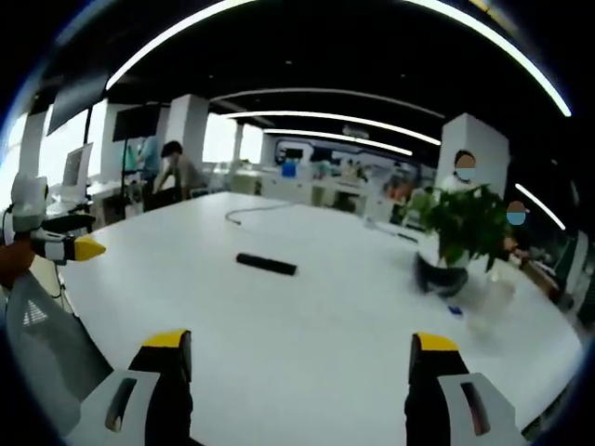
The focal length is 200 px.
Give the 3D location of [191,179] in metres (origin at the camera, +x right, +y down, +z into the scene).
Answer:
(-1.262, -0.703, 1.981)

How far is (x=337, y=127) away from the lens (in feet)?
15.277

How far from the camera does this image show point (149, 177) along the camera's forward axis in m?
1.805

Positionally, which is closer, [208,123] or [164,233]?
[164,233]

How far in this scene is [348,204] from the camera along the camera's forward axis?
3.229m

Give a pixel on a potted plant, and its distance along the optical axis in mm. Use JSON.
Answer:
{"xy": [461, 231], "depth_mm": 384}

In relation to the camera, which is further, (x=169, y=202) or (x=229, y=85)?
(x=229, y=85)

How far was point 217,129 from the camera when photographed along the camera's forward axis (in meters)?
3.953

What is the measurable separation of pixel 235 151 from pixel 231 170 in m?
2.512

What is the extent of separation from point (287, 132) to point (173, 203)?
403.6 centimetres

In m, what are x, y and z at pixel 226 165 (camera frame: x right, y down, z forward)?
(-1.141, -1.164, 2.796)

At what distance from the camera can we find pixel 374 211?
2537 millimetres

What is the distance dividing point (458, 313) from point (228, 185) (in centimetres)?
304.3

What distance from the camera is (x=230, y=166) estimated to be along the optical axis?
2.783 m

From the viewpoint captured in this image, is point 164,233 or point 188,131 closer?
point 164,233

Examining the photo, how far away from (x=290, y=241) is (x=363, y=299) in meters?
0.320

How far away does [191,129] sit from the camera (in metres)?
2.997

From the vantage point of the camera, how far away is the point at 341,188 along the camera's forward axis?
8.961 feet
